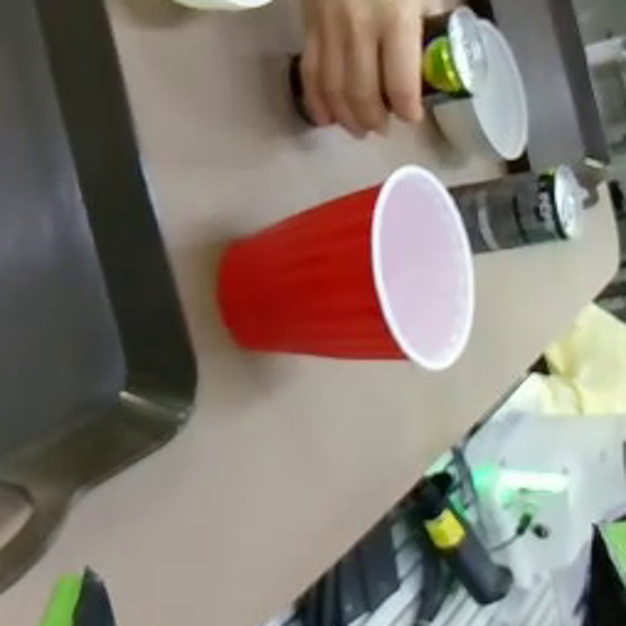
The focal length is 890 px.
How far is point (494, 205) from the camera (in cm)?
60.2
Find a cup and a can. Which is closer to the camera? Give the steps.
Cup: at (361, 277), depth ≈ 39.0 cm
Can: at (526, 208), depth ≈ 58.7 cm
Comparison: 39.0 < 58.7
Closer: cup
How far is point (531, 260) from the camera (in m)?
0.835
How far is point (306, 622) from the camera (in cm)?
68.9
